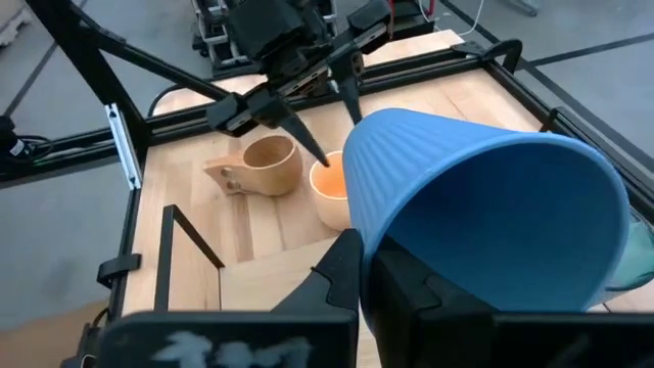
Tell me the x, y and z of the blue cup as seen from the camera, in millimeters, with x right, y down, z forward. (73, 7, 140)
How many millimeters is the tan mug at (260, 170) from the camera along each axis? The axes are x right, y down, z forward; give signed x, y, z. (-102, -22, 488)
